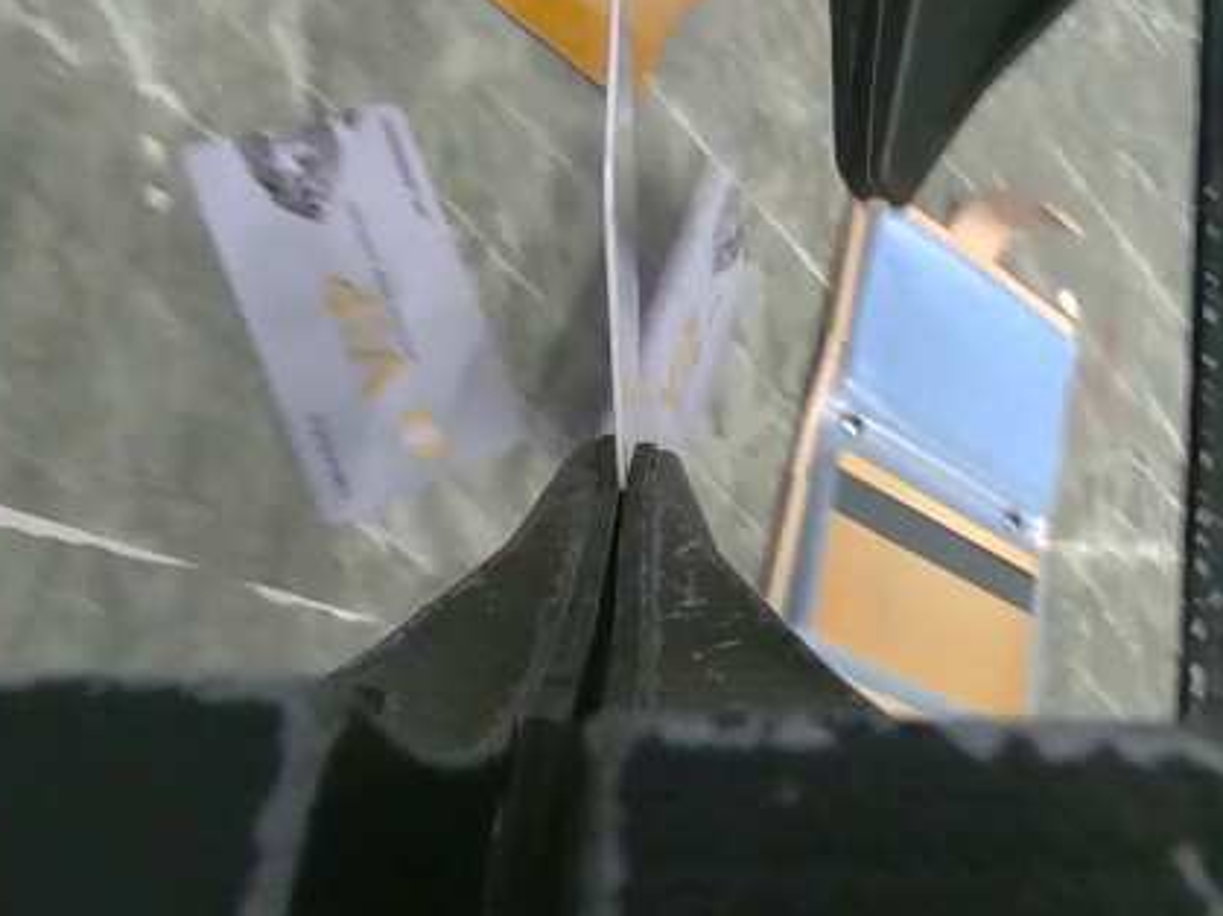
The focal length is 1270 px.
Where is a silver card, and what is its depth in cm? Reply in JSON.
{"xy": [322, 208], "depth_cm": 28.0}
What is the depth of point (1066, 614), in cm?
40.7
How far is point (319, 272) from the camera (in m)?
0.277
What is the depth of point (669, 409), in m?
0.324
